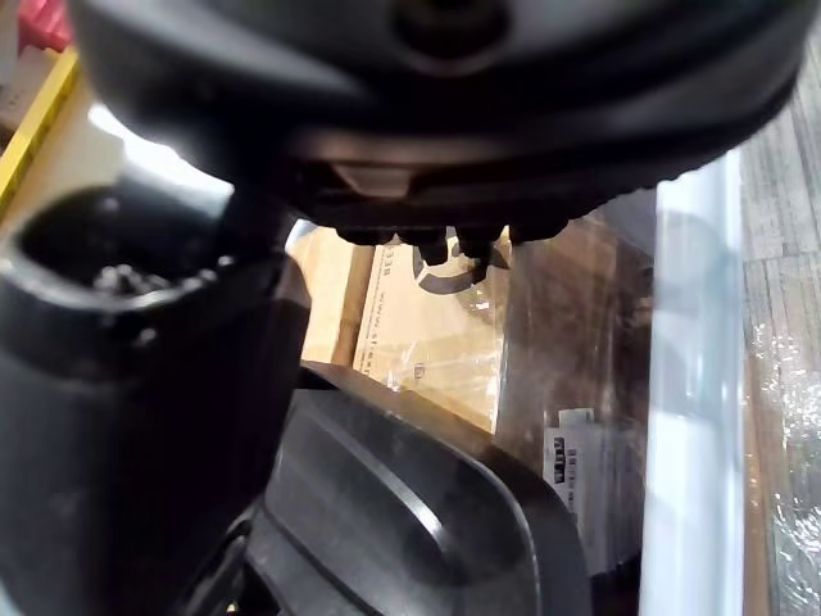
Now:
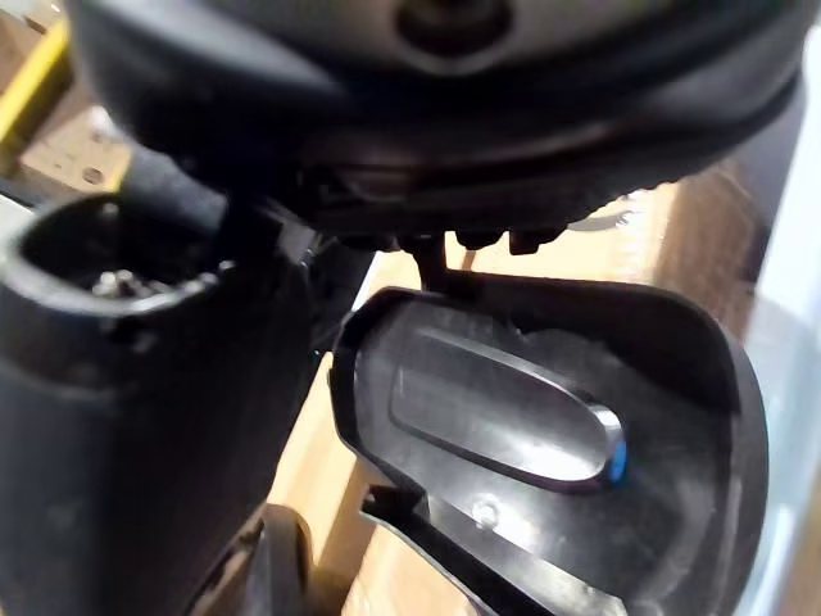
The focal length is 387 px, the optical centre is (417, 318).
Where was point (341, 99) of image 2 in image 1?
on the gripper
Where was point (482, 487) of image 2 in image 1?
out of view
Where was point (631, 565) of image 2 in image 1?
out of view
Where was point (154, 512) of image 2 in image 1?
on the gripper
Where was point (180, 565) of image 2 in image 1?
on the gripper
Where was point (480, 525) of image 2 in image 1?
out of view
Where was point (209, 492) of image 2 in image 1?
on the gripper
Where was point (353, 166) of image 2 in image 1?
on the gripper
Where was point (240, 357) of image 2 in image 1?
on the gripper
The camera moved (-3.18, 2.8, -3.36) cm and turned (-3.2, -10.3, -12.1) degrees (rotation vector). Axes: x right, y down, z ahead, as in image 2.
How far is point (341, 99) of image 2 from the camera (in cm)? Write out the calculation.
Same point in image 1: it moves with the camera, so can't triangulate
Depth: about 4.6 cm
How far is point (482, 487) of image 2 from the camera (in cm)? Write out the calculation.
Same point in image 1: out of view, so can't triangulate
Depth: about 16.4 cm
